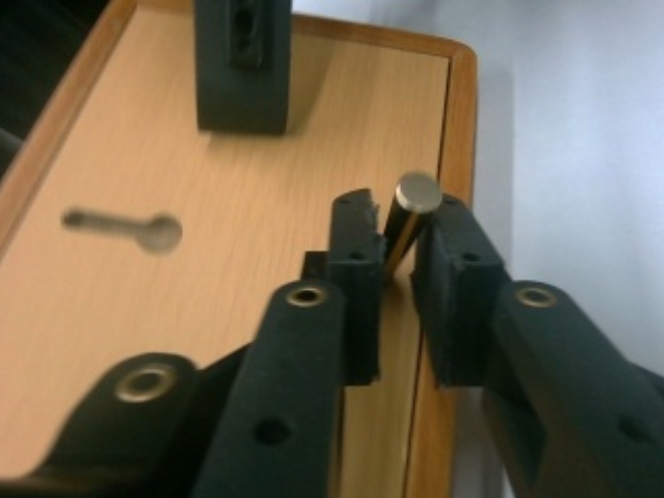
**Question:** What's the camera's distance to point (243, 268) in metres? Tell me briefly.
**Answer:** Roughly 0.109 m from the viewpoint.

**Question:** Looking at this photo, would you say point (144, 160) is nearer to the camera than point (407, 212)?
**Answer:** no

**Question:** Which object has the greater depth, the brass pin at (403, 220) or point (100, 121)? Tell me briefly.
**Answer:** Point (100, 121).

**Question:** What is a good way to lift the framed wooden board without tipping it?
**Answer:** Hold opposite edges and keep it level

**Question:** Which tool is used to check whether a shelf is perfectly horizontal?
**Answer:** A spirit level

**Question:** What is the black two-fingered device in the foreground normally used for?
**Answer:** Grasping and moving objects

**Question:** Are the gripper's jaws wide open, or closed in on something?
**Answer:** Closed in on a metal pin

